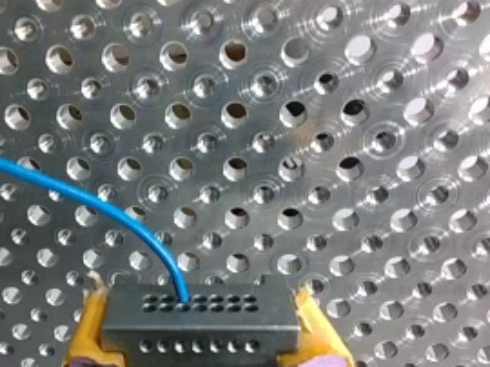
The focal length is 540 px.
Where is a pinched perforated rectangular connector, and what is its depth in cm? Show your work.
Position in the image: (229, 329)
Edge pixels: (104, 325), (298, 325)
Span in the image = 298 − 104 = 194 px
Physical span ≈ 4.3 cm
Distance = focal length × physical span ÷ span in the image = 540 × 4.3 ÷ 194 = 12.0 cm
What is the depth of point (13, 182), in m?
0.216
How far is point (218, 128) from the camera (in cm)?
19.4
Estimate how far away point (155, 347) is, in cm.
12.2
